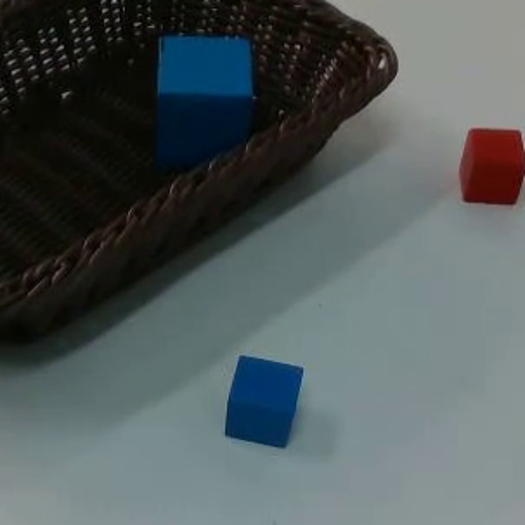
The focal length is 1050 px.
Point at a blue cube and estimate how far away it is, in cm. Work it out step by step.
Position in the image: (203, 87)
Opposite edges: (158, 103), (252, 103)
Apparent size = 252 - 158 = 94 px
Actual size ≈ 4.9 cm
Distance = focal length × actual size / apparent size = 1050 × 4.9 / 94 = 54.7 cm
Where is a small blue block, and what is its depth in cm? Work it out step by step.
Position in the image: (265, 390)
Opposite edges: (254, 440), (271, 360)
Apparent size = √((271 - 254)² + (440 - 360)²) = 82 px
Actual size ≈ 3.7 cm
Distance = focal length × actual size / apparent size = 1050 × 3.7 / 82 = 47.4 cm
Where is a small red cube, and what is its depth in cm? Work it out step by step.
Position in the image: (492, 168)
Opposite edges: (490, 203), (495, 131)
Apparent size = √((495 - 490)² + (203 - 131)²) = 72 px
Actual size ≈ 3.9 cm
Distance = focal length × actual size / apparent size = 1050 × 3.9 / 72 = 56.9 cm
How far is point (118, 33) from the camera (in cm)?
64.7
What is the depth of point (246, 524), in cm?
44.9
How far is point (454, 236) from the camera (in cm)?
56.9
